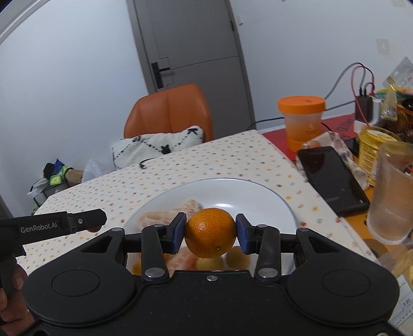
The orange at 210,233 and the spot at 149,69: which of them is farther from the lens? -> spot at 149,69
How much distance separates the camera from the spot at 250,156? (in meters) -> 0.404
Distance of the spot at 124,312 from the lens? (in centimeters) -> 3.7
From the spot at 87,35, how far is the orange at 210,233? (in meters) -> 1.959
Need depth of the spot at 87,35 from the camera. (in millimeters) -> 1130
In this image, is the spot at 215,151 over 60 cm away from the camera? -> Nope
